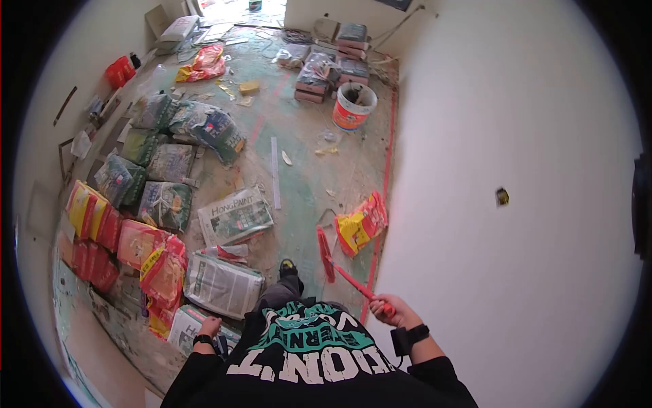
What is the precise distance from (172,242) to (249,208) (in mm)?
632

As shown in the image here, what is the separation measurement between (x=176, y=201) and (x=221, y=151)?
50.4 centimetres

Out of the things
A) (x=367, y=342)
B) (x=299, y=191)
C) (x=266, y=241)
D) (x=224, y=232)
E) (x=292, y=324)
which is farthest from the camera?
(x=299, y=191)

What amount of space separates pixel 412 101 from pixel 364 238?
136.8 cm

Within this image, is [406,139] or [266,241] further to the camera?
[406,139]

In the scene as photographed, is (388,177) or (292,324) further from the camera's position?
(388,177)

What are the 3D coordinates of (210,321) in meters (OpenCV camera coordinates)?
(-0.395, 0.375, 0.522)

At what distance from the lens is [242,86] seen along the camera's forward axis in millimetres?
1776

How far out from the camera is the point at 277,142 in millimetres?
1629

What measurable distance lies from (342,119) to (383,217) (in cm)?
87.4

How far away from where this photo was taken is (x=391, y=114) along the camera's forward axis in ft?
6.61

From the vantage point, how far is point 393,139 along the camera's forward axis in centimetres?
193.7

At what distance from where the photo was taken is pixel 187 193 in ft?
4.26

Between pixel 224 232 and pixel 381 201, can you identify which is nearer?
pixel 224 232

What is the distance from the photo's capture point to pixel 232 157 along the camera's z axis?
1.44 metres

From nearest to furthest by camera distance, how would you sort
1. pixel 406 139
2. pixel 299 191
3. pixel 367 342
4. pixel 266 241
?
pixel 367 342 → pixel 266 241 → pixel 299 191 → pixel 406 139

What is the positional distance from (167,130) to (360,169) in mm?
1748

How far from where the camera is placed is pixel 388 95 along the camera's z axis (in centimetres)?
211.4

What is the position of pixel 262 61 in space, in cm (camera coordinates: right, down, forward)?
(-82.3, -176.9, 197.5)

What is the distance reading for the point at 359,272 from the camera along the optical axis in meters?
1.47

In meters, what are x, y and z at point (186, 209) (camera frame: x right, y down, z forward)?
(-1.052, 0.017, 1.260)

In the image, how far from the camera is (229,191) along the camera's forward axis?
4.693 feet

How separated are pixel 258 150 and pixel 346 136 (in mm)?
776
